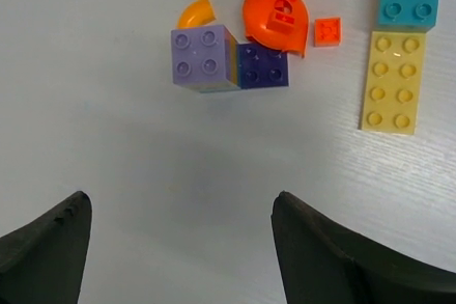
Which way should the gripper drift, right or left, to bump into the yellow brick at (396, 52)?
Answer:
Right.
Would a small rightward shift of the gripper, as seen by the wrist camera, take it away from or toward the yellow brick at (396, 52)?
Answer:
Toward.
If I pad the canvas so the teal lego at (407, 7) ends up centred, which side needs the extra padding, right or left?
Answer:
Right.
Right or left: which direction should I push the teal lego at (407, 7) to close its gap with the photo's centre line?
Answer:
Left.
